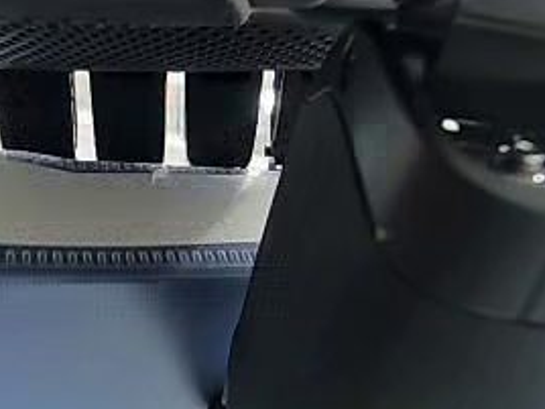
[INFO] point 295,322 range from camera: 7.3cm
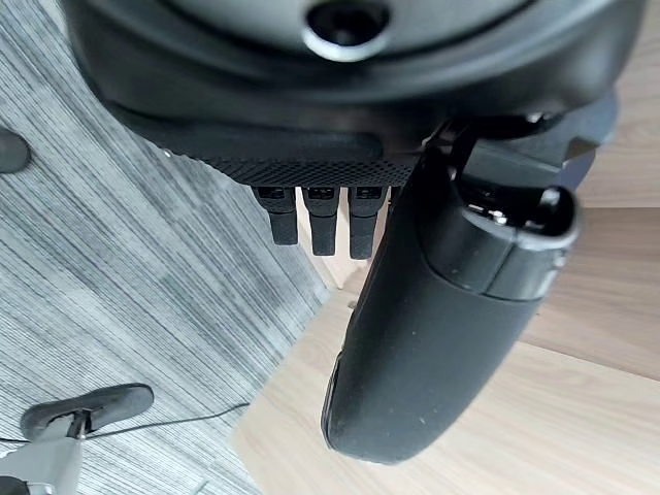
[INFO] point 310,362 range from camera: 60.9cm
